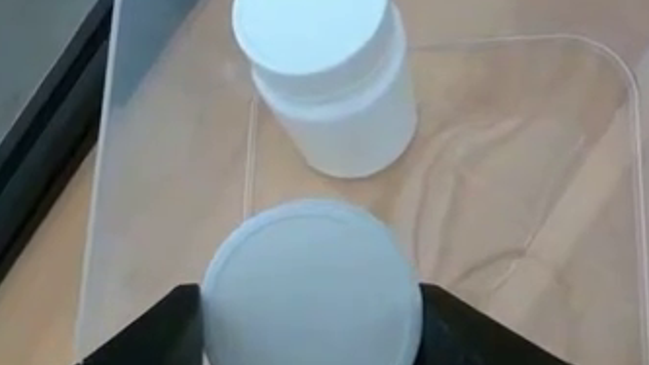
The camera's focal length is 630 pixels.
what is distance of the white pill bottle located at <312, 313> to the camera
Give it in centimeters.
9.7cm

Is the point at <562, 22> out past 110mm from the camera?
Yes

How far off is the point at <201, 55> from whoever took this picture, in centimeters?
22.0cm

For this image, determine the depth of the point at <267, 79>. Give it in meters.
0.141m

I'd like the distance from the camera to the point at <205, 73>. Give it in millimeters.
218mm

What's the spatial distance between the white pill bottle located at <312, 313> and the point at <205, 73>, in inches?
5.5in

